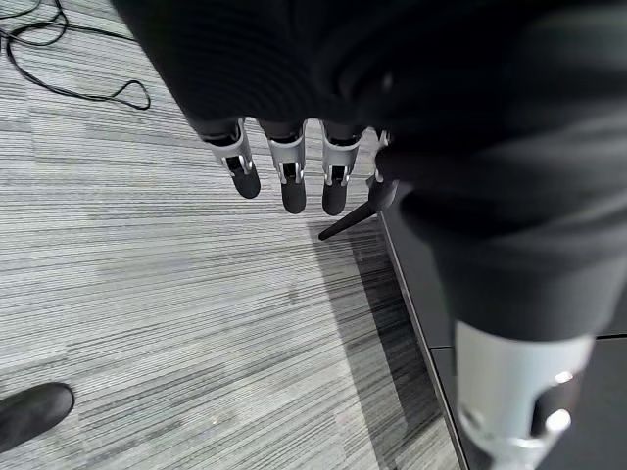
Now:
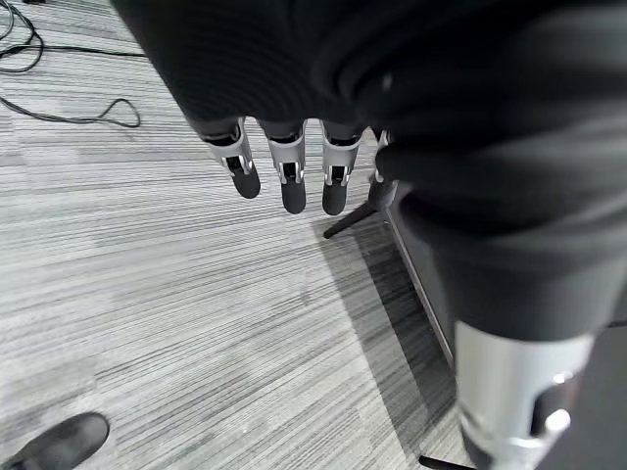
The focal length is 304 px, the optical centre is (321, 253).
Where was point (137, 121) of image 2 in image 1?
[148, 105]
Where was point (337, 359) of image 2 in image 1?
[318, 362]
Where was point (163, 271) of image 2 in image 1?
[152, 251]
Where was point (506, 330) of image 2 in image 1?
on the gripper
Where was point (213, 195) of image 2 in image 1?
[212, 184]
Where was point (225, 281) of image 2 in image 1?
[214, 269]
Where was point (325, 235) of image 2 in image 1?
[320, 236]
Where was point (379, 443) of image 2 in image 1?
[353, 451]
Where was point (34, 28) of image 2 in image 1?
[61, 8]
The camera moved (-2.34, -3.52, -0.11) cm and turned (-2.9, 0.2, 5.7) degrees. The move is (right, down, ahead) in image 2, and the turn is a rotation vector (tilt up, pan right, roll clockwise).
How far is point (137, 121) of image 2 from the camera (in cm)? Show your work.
In image 1: (148, 105)
Lens distortion: small
With the camera's turn undone = (148, 105) rotated by (2.9, -0.2, -5.7) degrees = (127, 104)
Disparity in y = 104 - 121 = -17 px
Pixels from centre = 104 - 253 = -149 px
Depth = (focal length × move down - pixels from centre × move ahead) / disparity = (304 × (-3.52) - (-149) × (-0.11)) / (-17) = (-1070.08 - 16.39) / (-17) = -1086.47 / (-17) = 63.9 cm
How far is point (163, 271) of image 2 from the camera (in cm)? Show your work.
In image 1: (152, 251)
Lens distortion: small
With the camera's turn undone = (152, 251) rotated by (2.9, -0.2, -5.7) degrees = (150, 253)
Disparity in y = 253 - 271 = -18 px
Pixels from centre = 253 - 253 = 0 px
Depth = (focal length × move down - pixels from centre × move ahead) / disparity = (304 × (-3.52) - 0 × (-0.11)) / (-18) = (-1070.08 - 0) / (-18) = -1070.08 / (-18) = 59.4 cm
